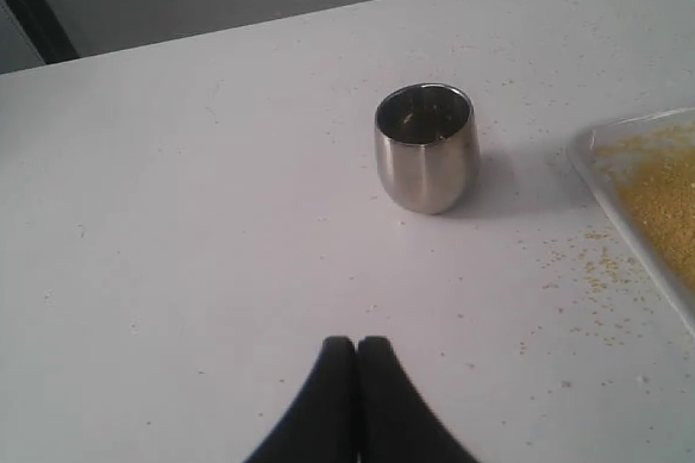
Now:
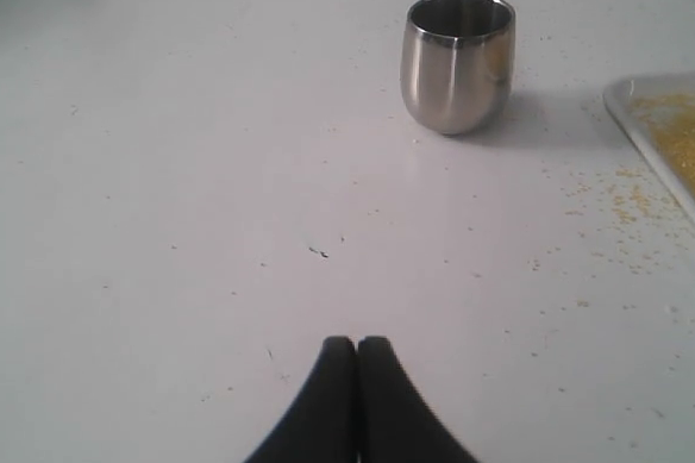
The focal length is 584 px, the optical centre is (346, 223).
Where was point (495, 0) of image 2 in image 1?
[454, 90]
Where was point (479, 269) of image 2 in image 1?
[473, 359]
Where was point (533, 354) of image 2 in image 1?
[529, 443]
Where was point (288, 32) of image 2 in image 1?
[266, 110]
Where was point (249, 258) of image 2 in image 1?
[269, 375]
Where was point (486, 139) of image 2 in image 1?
[464, 212]
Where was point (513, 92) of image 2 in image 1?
[483, 154]
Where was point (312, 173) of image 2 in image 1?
[311, 272]
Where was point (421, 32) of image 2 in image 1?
[389, 139]
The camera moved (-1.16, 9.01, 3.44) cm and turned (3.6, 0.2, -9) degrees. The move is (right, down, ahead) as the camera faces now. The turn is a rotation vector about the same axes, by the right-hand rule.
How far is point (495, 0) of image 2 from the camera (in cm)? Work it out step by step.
Match in image 1: (454, 90)
Lens distortion: small
With the camera's turn undone = (454, 90) rotated by (-3.6, -0.2, 9) degrees = (467, 146)
Shift in y = 146 - 0 = 146 px
Pixels from centre = 146 - 223 = -77 px
Depth = (focal length × move down - pixels from centre × move ahead) / shift = (584 × 9.01 - (-77) × 3.44) / 146 = (5261.84 - (-264.88)) / 146 = 5526.72 / 146 = 37.9 cm
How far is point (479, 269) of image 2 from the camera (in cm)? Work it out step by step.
Match in image 1: (473, 359)
Lens distortion: small
With the camera's turn undone = (473, 359) rotated by (-3.6, -0.2, 9) degrees = (447, 417)
Shift in y = 417 - 269 = 148 px
Pixels from centre = 417 - 223 = 194 px
Depth = (focal length × move down - pixels from centre × move ahead) / shift = (584 × 9.01 - 194 × 3.44) / 148 = (5261.84 - 667.36) / 148 = 4594.48 / 148 = 31.0 cm
